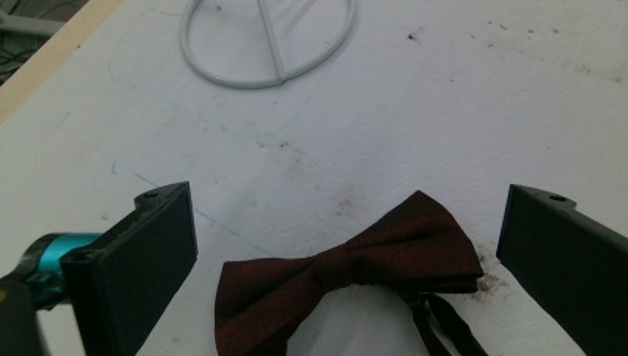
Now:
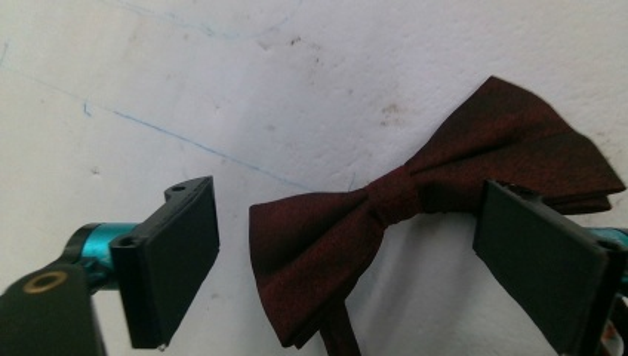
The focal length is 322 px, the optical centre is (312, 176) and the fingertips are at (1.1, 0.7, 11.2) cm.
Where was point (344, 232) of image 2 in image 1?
[291, 287]
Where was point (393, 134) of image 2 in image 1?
[344, 222]
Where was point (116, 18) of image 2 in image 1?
[157, 109]
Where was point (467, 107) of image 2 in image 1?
[397, 209]
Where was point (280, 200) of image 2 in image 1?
[249, 261]
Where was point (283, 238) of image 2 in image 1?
[244, 290]
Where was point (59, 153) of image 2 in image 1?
[80, 199]
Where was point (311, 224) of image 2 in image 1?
[267, 280]
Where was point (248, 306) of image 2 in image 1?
[203, 350]
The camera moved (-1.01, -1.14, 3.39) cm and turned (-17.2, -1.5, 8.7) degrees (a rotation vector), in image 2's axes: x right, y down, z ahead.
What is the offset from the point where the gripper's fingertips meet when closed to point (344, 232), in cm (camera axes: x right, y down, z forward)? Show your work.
In image 1: (291, 287)
Lens distortion: small
Corrected for the turn = (291, 287) rotated by (17.2, 1.5, -8.7) degrees = (309, 188)
Parallax in y = 188 − 232 = -44 px
Pixels from centre = 188 − 176 = 12 px
Depth = (focal length × move down − pixels from centre × move ahead) ÷ parallax = (322 × (-1.14) − 12 × 3.39) ÷ (-44) = (-367.08 − 40.68) ÷ (-44) = -407.76 ÷ (-44) = 9.3 cm
Right of the camera = (x − centre x) × depth ÷ focal length = (344 − 312) × 9.3 ÷ 322 = 0.9 cm
Down from the camera = (y − centre y) × depth ÷ focal length = (232 − 176) × 9.3 ÷ 322 = 1.6 cm
From the fingertips = (right, down, depth) − fingertips = (0.9, 1.6, 9.3) − (1.1, 0.7, 11.2) = (-0.2, 0.9, -1.9) cm
Would closing now pinch that exact spot? yes
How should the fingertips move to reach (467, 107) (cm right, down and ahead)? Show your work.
In image 1: (397, 209)
Lens distortion: small
Corrected for the turn = (397, 209) rotated by (17.2, 1.5, -8.7) degrees = (405, 97)
Parallax in x = 405 − 467 = -62 px
Pixels from centre = 405 − 312 = 93 px
Depth = (focal length × move right − pixels from centre × move ahead) ÷ parallax = (322 × (-1.01) − 93 × 3.39) ÷ (-62) = (-325.22 − 315.27) ÷ (-62) = -640.49 ÷ (-62) = 10.3 cm
Right of the camera = (x − centre x) × depth ÷ focal length = (467 − 312) × 10.3 ÷ 322 = 5.0 cm
Down from the camera = (y − centre y) × depth ÷ focal length = (107 − 176) × 10.3 ÷ 322 = -2.2 cm
From the fingertips = (right, down, depth) − fingertips = (5.0, -2.2, 10.3) − (1.1, 0.7, 11.2) = (3.9, -2.9, -0.9) cm
Would closing now pinch that exact spot? no
